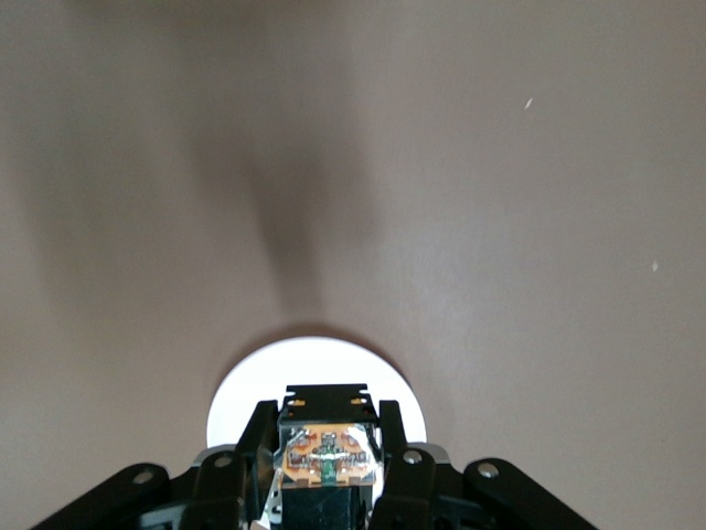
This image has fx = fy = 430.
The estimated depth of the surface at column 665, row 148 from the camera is 0.327 meters.
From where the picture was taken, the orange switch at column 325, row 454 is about 0.144 meters away.
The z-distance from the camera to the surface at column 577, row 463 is 0.369 meters.
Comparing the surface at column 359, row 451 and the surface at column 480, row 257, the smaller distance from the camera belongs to the surface at column 359, row 451.
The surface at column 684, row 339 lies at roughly 0.350 meters from the camera.
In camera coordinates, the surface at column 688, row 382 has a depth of 0.355 meters.
